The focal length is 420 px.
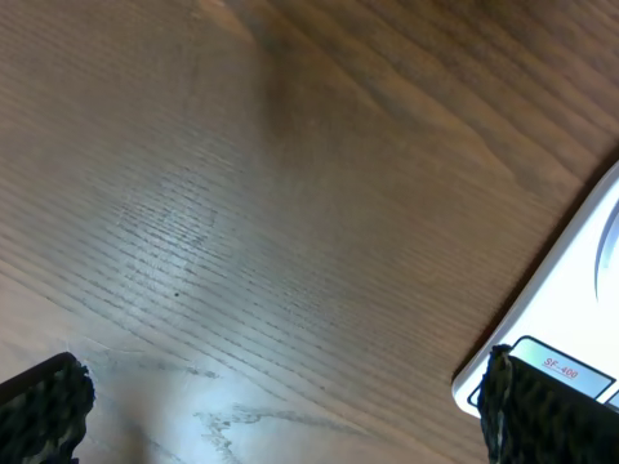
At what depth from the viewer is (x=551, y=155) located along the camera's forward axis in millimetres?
237

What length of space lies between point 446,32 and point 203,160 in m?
0.142

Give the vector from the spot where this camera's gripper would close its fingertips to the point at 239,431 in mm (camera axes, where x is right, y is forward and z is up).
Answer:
(-39, 167, -92)

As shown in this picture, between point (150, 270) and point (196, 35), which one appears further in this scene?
point (150, 270)

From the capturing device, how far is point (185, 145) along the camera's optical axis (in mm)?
219

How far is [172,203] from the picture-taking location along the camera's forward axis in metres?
0.225

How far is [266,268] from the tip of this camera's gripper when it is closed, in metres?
0.145

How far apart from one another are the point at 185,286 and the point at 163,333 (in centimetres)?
3.3

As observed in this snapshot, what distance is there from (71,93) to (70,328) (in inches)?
5.20

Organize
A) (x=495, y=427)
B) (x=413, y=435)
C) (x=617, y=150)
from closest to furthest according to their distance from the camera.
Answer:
(x=495, y=427) → (x=617, y=150) → (x=413, y=435)

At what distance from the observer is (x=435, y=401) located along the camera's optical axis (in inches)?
10.53

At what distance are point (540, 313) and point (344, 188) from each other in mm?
127

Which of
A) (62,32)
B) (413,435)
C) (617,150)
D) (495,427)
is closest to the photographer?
(495,427)

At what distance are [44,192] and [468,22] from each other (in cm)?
24.0

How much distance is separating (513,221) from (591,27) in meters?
0.106

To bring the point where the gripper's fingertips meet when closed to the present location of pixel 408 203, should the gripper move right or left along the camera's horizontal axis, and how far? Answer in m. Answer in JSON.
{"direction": "right", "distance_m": 0.060}

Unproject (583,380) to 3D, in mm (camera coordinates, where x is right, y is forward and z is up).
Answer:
(157, 247, -86)

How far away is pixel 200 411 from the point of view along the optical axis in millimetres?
256

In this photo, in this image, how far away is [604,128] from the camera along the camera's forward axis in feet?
0.774

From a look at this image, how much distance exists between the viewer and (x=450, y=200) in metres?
0.238

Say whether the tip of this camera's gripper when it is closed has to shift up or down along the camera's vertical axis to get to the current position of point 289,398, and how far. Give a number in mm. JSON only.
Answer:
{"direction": "down", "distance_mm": 70}

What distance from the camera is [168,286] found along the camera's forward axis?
23.6 cm

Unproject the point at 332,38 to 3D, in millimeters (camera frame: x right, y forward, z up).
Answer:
(11, 213, 98)

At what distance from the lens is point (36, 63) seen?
203mm

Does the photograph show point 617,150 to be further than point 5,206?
Yes

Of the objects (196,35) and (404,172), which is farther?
(404,172)

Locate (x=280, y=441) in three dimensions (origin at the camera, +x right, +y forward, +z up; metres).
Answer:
(-0.019, 0.266, -0.134)
